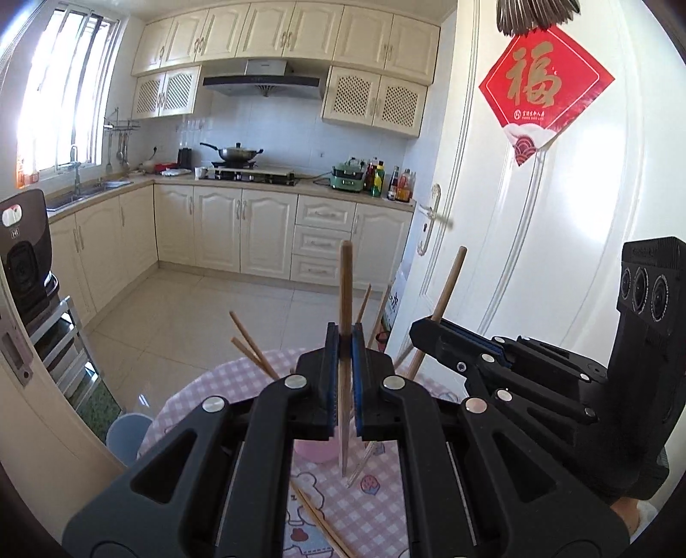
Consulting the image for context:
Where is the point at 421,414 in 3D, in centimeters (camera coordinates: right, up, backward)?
(2.1, -4.2, -6.3)

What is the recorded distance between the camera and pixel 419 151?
70.40 inches

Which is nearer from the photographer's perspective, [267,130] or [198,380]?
[198,380]

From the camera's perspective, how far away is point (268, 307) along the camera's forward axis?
1748 millimetres

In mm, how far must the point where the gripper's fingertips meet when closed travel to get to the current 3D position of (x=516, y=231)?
514

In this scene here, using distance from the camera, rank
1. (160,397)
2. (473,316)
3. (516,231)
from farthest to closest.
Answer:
1. (160,397)
2. (473,316)
3. (516,231)

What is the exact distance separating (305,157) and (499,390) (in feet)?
7.485

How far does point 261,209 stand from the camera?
1755mm

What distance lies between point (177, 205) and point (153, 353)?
112.1 centimetres

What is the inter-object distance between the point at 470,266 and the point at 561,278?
289mm

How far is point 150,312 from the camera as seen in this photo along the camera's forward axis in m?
1.382

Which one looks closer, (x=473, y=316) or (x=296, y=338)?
(x=473, y=316)

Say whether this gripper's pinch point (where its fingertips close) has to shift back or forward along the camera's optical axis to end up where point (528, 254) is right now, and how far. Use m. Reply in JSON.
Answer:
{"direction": "forward", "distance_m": 0.323}

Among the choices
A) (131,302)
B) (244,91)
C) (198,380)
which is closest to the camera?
(198,380)

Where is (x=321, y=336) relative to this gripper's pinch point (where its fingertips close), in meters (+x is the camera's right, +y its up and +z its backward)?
(-0.147, -0.406, -1.451)

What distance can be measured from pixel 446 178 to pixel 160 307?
181.0cm

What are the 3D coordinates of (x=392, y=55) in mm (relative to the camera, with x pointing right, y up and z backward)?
(345, 1516, -1462)

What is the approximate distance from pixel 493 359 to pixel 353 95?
203.5cm

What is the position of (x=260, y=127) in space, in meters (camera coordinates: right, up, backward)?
(-0.724, 1.174, -1.973)

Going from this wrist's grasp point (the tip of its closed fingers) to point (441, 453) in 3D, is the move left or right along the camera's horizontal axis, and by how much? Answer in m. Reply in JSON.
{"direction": "right", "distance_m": 0.023}

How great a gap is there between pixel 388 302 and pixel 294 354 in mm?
1104

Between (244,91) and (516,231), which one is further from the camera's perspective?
(244,91)

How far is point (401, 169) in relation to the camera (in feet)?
7.021

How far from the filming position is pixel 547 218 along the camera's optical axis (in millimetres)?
401

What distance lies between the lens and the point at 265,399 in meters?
0.068

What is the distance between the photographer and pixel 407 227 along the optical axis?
1.850 meters

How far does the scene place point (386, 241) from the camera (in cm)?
189.0
